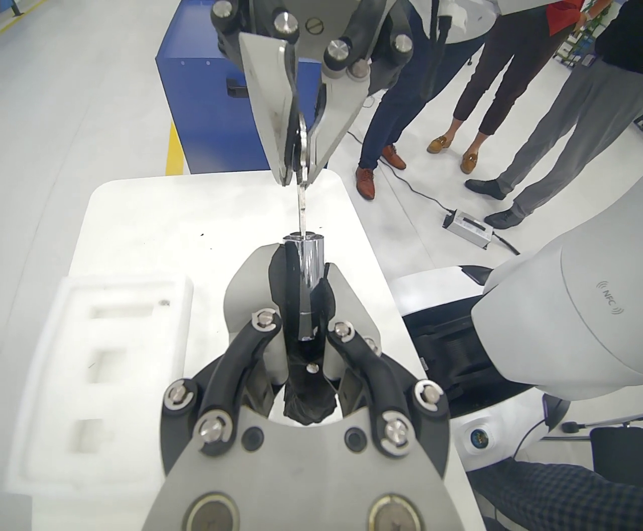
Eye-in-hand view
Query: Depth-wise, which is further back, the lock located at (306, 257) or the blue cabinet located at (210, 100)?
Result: blue cabinet
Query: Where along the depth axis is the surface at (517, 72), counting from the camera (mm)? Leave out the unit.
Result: 1277
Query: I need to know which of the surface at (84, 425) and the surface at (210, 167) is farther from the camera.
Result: surface at (210, 167)
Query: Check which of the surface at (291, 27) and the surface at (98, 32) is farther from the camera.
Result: surface at (98, 32)
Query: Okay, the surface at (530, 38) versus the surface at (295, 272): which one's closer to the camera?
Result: surface at (295, 272)
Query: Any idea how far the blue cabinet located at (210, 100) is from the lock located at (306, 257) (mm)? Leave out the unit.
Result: 600
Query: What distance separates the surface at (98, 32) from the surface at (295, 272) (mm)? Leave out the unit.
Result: 4136
